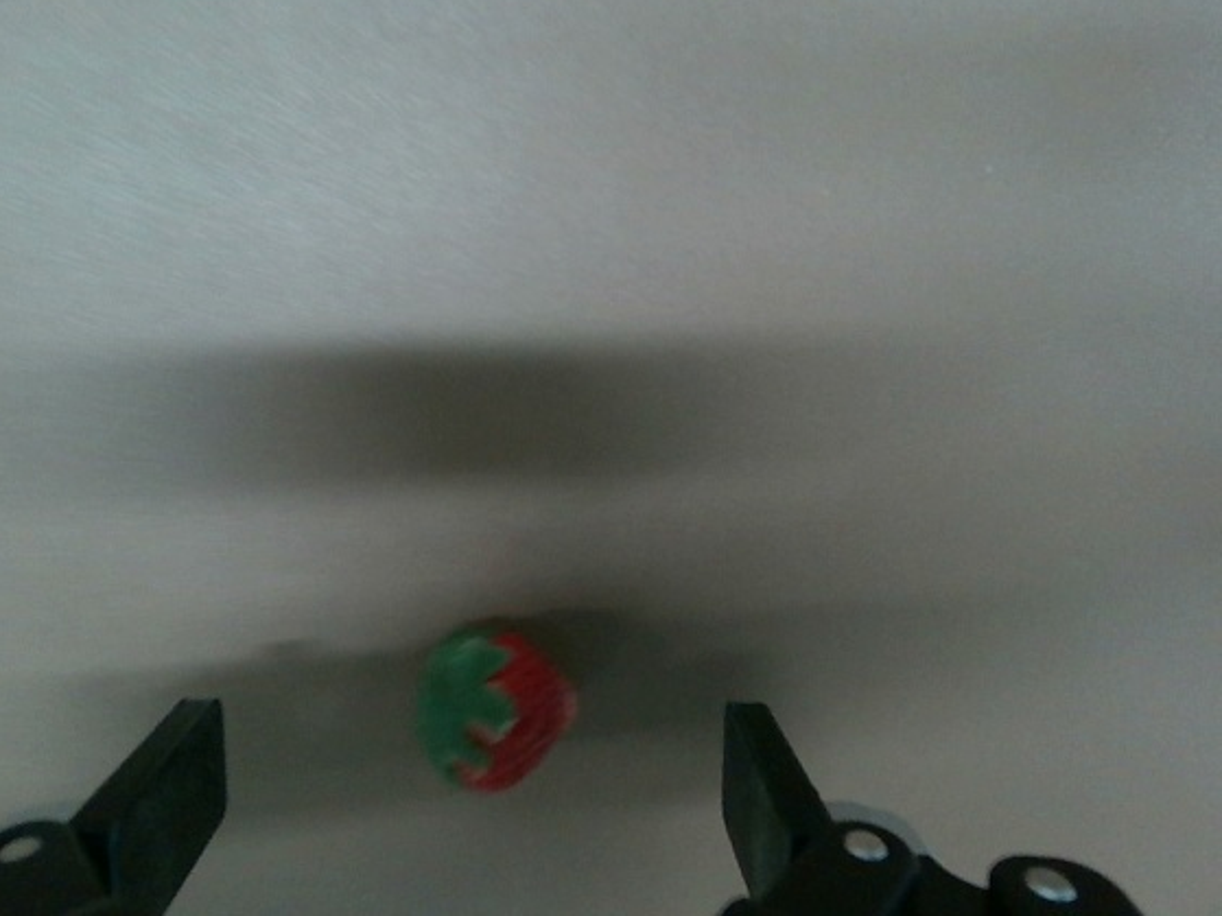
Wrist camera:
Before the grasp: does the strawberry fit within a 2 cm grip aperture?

no

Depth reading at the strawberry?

around 16.6 cm

